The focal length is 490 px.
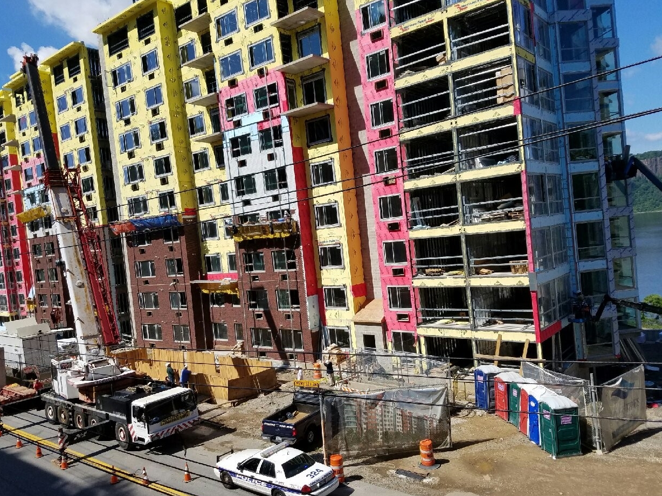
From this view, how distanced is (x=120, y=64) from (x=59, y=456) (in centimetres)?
3602

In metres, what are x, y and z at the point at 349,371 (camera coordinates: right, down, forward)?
(0.92, 6.28, 24.87)

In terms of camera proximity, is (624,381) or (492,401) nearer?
(624,381)

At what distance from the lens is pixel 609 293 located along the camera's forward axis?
102ft

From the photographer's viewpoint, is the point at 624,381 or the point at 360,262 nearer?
the point at 624,381

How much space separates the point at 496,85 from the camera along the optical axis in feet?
95.2

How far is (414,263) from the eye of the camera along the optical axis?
29.9m

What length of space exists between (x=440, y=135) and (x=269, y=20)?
51.6ft

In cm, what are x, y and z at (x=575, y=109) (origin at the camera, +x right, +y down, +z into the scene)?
(1557, -882, 3125)

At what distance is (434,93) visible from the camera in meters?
31.6

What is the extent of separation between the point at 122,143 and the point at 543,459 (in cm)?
4362

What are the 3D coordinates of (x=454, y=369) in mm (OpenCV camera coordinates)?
(7327, 7186, 29048)

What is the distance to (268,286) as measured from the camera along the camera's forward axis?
37.6 meters

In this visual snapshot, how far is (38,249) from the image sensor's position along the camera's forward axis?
58.8 metres

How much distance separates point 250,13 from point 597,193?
27.3m

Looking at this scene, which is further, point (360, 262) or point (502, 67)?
point (360, 262)

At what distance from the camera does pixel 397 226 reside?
3220cm

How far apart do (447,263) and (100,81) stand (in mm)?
41714

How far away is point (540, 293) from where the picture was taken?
84.4ft

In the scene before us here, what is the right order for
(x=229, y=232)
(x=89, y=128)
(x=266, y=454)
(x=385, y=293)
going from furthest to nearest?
(x=89, y=128), (x=229, y=232), (x=385, y=293), (x=266, y=454)

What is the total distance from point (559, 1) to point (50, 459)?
38214 millimetres

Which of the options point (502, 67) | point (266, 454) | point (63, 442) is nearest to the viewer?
point (266, 454)

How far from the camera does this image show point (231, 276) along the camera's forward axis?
41.0m
